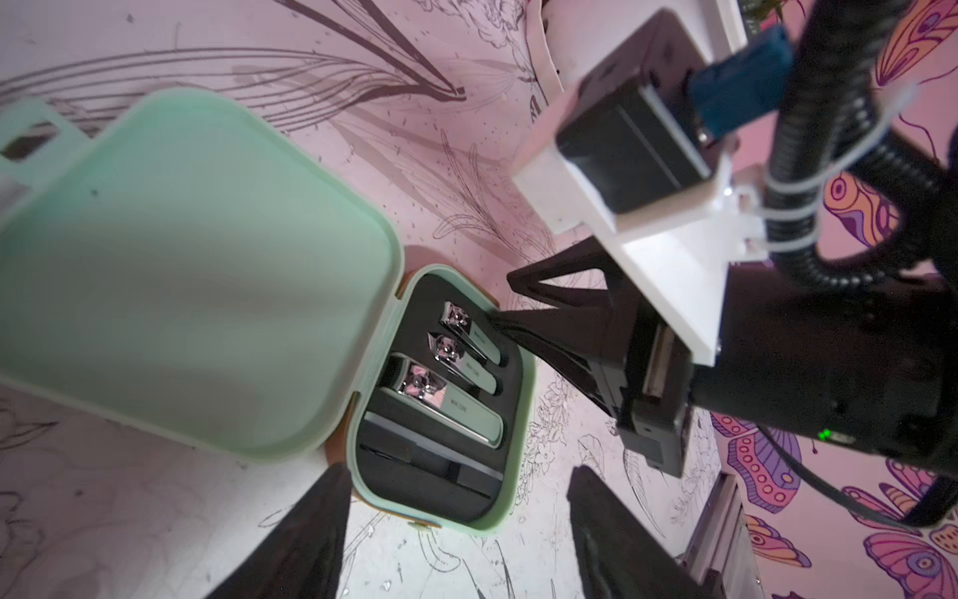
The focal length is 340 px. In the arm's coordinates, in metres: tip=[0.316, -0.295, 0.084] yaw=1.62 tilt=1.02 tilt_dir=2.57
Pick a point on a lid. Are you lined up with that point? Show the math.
Lid: pixel (201, 271)
Spot straight below the gripper: (367, 462)
Offset right in the image ≈ -0.063 m
Offset up in the image ≈ 0.064 m
Image right, in the arm's axes = (cos(yaw), sin(yaw)) = (cos(1.62), sin(1.62)) = (-0.049, 0.999)
Image up, in the arm's axes = (-sin(yaw), cos(yaw)) = (-0.999, -0.049)
Move = offset right * image right + offset up * image up = -0.063 * (-0.049, 0.999) + 0.064 * (-0.999, -0.049) = (-0.061, -0.066) m
Target = tip + move = (0.316, -0.295) + (-0.061, -0.066) = (0.255, -0.361) m
Distance to move = sqrt((-0.061)^2 + (-0.066)^2) = 0.090 m
Lined up (within 0.02 m)? 0.090 >= 0.02, so no
